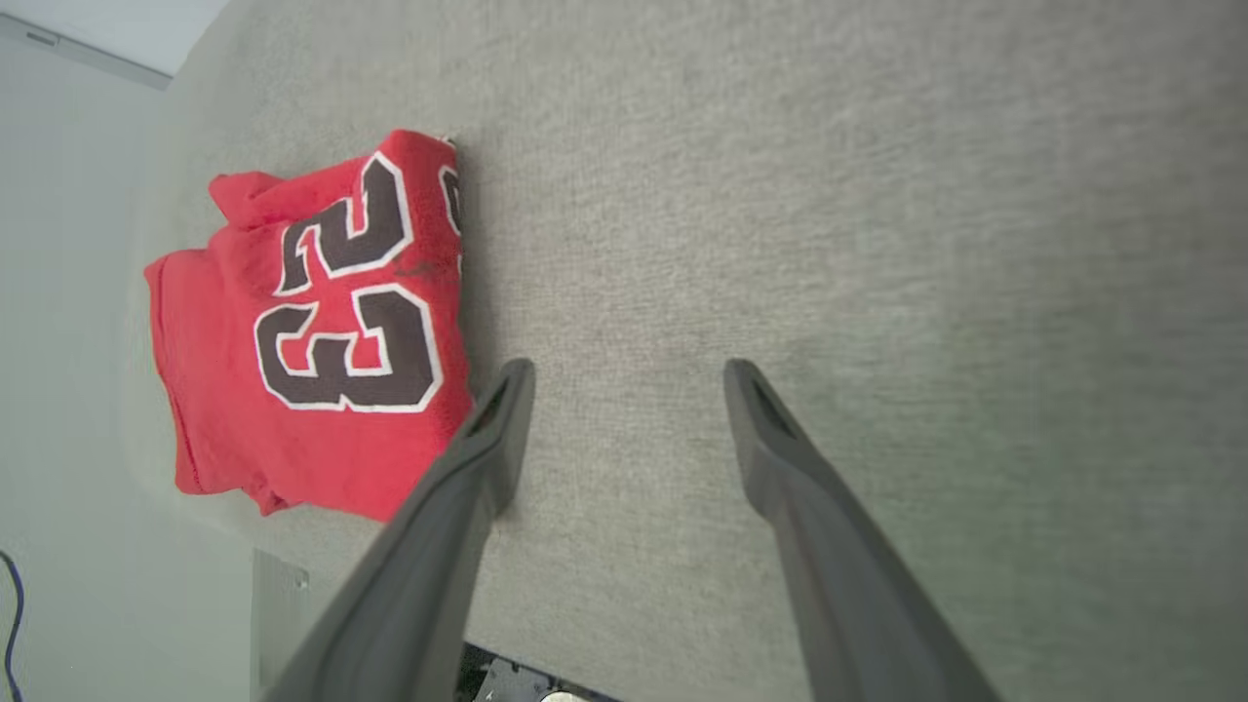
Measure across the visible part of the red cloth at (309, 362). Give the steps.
Actual size ≈ 14.4 cm
Edges: (298, 177), (319, 504)
Size in pixels = √((319 - 298)² + (504 - 177)²) = 328 px
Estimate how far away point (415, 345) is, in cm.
15.8
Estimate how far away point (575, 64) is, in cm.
15.9
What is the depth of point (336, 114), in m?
0.242
